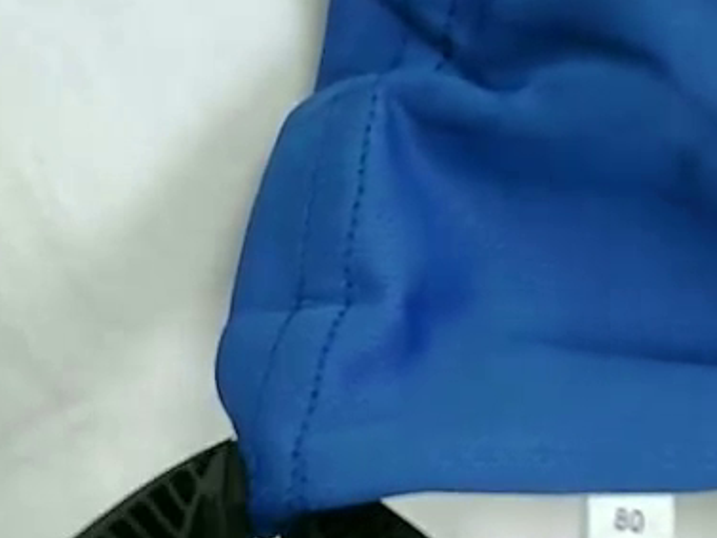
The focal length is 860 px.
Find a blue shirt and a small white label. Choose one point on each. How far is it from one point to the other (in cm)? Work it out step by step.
Blue shirt: at (594, 217), depth: about 15.1 cm
Small white label: at (626, 531), depth: about 17.6 cm
Difference in the image plane: about 6.2 cm
Depth difference = 17.6 - 15.1 = 2.5 cm
Total distance = sqrt(difference in the image plane^2 + depth difference^2) = sqrt(6.2^2 + 2.5^2) = 6.7 cm
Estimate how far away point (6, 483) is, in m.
0.183
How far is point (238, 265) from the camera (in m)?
0.159
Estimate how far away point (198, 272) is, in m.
0.165
